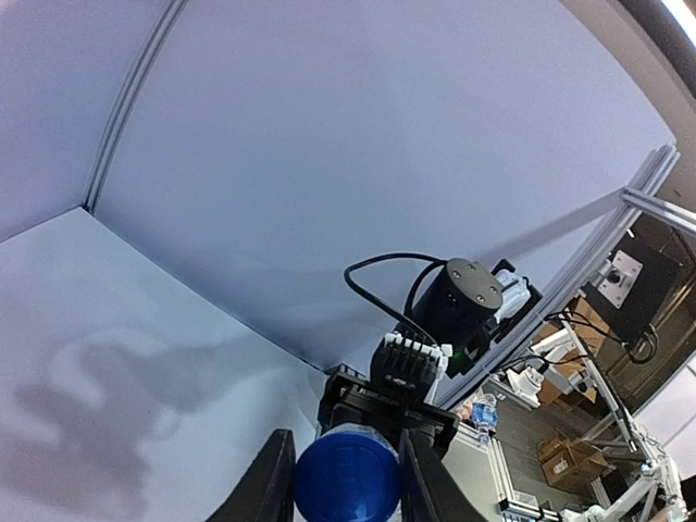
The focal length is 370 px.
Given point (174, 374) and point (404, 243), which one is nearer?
point (174, 374)

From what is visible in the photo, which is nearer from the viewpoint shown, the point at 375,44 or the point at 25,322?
the point at 25,322

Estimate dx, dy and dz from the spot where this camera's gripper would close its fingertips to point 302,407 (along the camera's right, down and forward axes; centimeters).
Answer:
(-8.3, 24.4, 58.7)

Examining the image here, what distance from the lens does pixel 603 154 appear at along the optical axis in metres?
0.630

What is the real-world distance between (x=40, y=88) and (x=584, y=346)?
1292mm

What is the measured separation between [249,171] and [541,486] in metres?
3.046

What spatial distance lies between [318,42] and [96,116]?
476 mm

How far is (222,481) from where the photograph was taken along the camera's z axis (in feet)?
1.480

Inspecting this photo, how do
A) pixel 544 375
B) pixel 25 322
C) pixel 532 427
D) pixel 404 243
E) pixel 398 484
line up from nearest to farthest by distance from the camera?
1. pixel 398 484
2. pixel 25 322
3. pixel 404 243
4. pixel 544 375
5. pixel 532 427

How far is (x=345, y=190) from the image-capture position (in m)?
0.708

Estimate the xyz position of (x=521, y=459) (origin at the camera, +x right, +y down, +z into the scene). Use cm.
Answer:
(141.2, 163.4, 243.1)

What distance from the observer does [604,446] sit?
2614 millimetres

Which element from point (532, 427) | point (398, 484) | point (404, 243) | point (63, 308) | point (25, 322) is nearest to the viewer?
point (398, 484)

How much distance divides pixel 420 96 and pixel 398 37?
120mm

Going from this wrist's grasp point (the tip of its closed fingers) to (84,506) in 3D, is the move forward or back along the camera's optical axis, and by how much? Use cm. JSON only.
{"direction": "forward", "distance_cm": 20.2}

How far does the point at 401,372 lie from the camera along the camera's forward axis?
0.193 metres

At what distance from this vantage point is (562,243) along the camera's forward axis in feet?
2.314

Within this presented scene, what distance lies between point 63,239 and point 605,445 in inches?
161.21

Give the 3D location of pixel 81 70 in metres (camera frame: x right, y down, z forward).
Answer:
(-0.465, -0.327, 0.480)

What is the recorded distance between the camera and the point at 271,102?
65.9cm

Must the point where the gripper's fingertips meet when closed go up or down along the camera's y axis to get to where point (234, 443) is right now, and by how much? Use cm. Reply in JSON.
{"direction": "down", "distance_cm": 24.7}

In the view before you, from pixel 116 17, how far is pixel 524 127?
31.02 inches

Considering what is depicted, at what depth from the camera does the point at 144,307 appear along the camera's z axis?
62.9cm

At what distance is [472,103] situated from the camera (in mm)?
629

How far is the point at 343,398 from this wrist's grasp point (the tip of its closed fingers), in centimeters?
15.9

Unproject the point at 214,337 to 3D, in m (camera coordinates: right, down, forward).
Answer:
(-0.258, 0.162, 0.689)

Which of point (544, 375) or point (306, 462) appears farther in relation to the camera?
point (544, 375)
